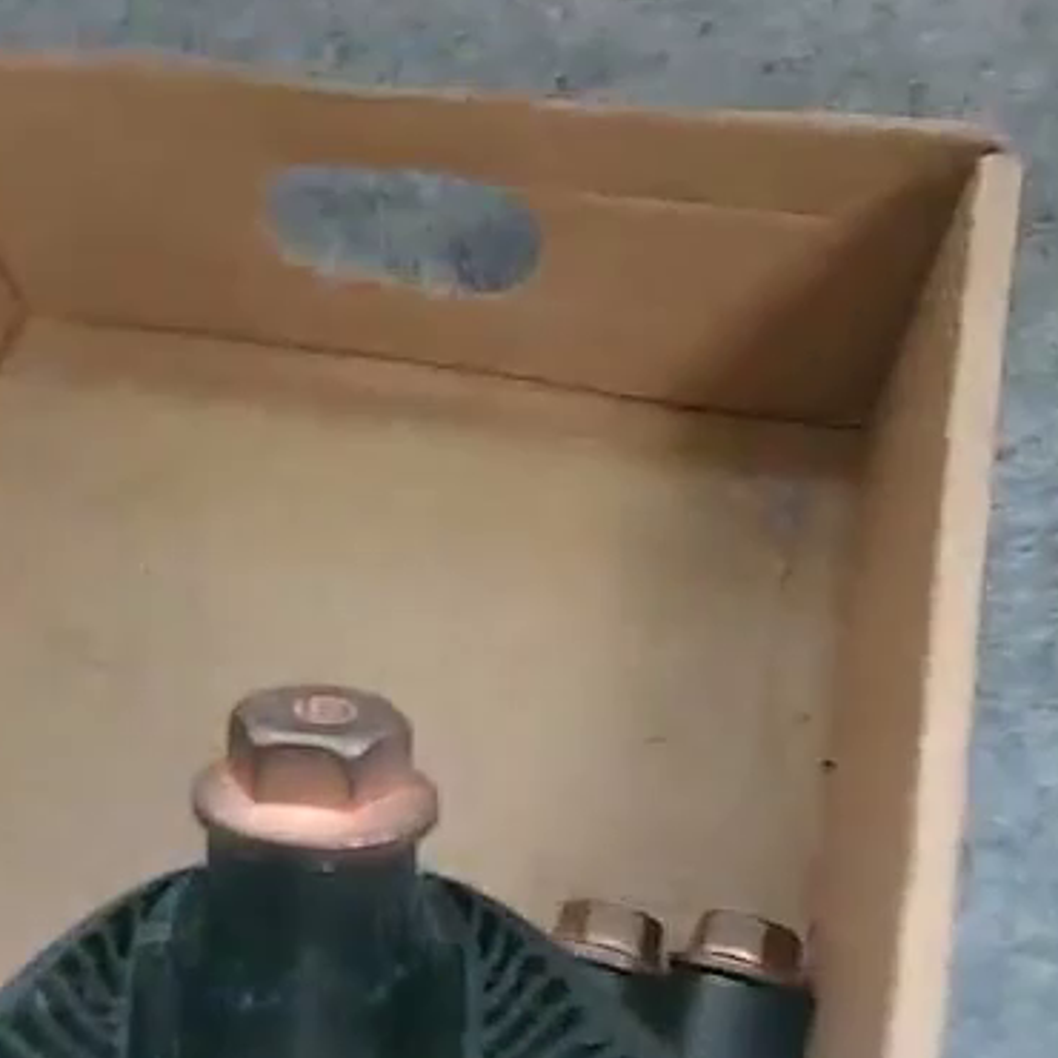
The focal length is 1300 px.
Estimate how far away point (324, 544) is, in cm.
24.8
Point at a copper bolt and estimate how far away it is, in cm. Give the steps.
Pixel: (733, 945)
Endpoints: (694, 936), (801, 955)
Size in the image = √((801 - 694)² + (955 - 936)²) = 109 px
Real size ≈ 1.5 cm
Depth = focal length · real size / size in the image = 1300 · 1.5 / 109 = 17.9 cm
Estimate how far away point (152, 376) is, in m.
0.27
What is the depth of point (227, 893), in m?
0.11
